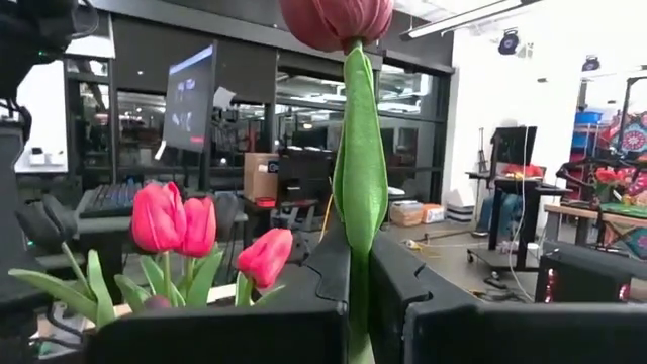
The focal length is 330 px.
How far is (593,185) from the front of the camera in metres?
2.694

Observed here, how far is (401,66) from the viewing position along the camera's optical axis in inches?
199.59

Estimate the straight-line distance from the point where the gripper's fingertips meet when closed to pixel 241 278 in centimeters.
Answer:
16.7

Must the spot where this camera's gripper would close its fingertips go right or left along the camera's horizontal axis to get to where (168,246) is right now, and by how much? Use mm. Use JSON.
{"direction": "left", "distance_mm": 126}

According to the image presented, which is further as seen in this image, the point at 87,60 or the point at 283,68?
the point at 283,68

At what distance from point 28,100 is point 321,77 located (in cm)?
290.5

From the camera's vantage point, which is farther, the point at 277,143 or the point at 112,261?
the point at 277,143

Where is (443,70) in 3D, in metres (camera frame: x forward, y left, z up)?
(5.293, -1.837, 1.802)

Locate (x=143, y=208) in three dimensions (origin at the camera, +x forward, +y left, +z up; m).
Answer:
(0.225, 0.129, -0.019)

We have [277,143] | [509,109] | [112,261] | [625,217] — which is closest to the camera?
[112,261]

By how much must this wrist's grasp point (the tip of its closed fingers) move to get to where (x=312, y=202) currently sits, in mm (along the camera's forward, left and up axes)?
(2439, 141, -145)

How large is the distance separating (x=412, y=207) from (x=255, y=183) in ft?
10.751

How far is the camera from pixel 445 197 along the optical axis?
5.509m

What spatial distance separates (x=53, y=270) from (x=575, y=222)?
3.356 meters

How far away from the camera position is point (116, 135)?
3.121 m

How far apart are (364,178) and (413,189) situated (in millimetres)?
5640

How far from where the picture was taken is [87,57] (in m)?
2.919

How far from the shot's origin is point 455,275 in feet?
10.614

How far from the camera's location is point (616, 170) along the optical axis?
8.836 feet

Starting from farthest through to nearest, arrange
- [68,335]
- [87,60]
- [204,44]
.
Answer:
[204,44] → [87,60] → [68,335]

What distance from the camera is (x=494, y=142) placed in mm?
3309

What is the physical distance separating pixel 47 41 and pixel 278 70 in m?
3.744

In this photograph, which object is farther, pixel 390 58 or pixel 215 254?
pixel 390 58

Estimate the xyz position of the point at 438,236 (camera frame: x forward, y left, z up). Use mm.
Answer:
(4566, -1511, -759)

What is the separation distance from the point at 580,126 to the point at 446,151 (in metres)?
1.872

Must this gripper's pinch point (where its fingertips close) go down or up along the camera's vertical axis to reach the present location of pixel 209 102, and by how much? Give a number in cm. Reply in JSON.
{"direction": "up", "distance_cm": 24.9}

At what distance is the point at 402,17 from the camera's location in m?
4.738
